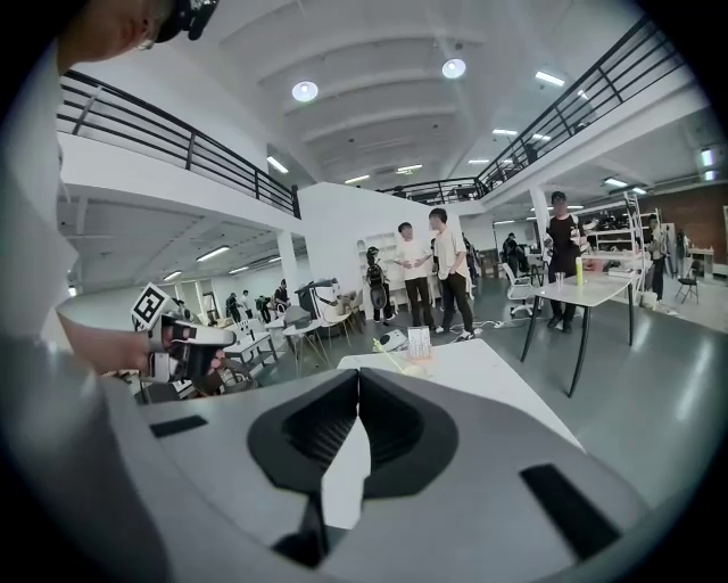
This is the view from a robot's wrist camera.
The cup at x=418, y=368 closer than 0.36 metres to the lens? Reply YES or NO. NO
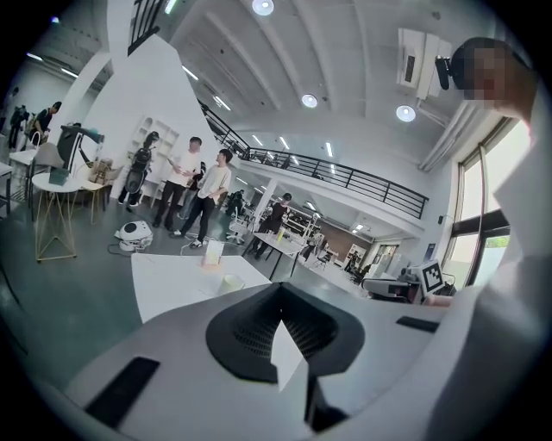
The cup at x=230, y=282 closer than 0.3 metres to the lens? Reply YES or NO. NO
